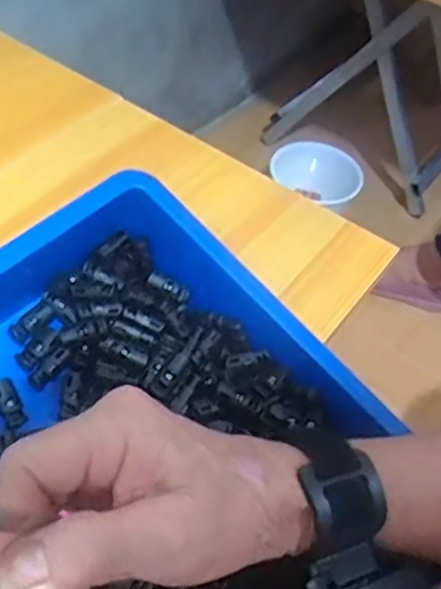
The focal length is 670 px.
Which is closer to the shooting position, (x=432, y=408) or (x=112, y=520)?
(x=112, y=520)

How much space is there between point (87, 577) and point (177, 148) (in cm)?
43.6

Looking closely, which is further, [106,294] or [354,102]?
[354,102]

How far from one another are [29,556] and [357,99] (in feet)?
4.23

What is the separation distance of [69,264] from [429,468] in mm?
239

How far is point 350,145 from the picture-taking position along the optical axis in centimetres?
155.8

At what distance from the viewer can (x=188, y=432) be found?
270 mm

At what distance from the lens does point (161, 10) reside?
3.712 ft

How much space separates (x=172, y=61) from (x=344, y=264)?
779 millimetres

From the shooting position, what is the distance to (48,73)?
0.65 meters

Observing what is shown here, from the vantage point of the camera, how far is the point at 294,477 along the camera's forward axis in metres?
0.28

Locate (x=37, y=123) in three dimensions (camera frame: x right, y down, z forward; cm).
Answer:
(-17.2, -16.1, 62.2)

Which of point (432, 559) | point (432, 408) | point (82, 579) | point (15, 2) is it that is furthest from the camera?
point (432, 408)

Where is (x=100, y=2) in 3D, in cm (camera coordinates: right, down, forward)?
(-18.4, -44.6, 99.9)

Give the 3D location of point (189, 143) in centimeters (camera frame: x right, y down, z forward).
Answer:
(-2.9, -13.9, 61.1)

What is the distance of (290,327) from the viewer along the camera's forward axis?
39.1 cm

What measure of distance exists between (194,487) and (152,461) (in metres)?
0.02

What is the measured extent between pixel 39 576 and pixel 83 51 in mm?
921

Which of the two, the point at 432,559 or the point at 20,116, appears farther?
the point at 20,116

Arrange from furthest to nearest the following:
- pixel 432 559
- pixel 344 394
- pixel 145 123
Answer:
pixel 145 123 → pixel 344 394 → pixel 432 559

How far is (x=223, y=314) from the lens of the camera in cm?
41.3

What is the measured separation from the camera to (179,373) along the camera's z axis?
0.39 metres

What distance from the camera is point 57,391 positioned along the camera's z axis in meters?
0.38
